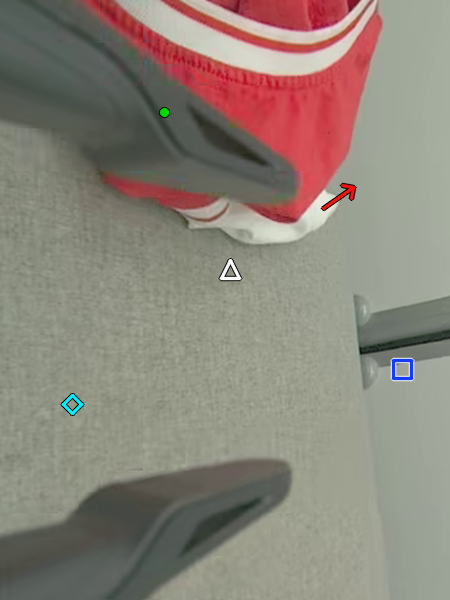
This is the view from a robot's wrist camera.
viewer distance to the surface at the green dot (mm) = 83
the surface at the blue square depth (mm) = 702
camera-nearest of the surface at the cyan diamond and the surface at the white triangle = surface at the cyan diamond
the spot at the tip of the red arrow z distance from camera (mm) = 768
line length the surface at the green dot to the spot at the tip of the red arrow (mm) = 711
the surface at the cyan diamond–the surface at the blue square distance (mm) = 535
